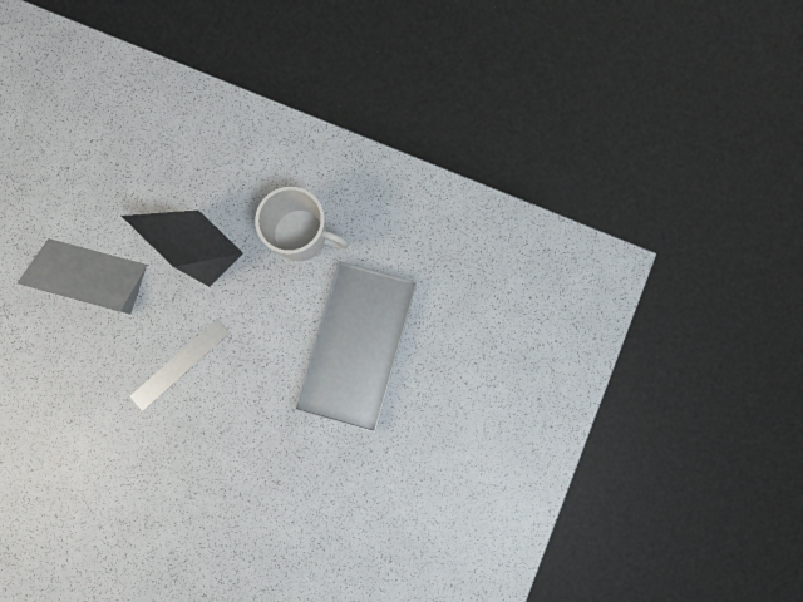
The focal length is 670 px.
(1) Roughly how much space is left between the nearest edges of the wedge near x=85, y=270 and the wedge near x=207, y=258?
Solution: 40 mm
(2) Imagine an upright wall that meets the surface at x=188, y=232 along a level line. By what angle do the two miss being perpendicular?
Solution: 65°
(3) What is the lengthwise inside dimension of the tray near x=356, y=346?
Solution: 221 mm
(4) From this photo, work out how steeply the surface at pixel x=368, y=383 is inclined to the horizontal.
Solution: 0°
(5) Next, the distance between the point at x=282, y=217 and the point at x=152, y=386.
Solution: 313 mm
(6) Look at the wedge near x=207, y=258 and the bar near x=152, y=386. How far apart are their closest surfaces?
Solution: 49 mm
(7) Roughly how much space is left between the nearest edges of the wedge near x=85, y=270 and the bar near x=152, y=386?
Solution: 93 mm
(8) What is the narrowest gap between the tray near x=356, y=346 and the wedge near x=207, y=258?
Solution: 144 mm
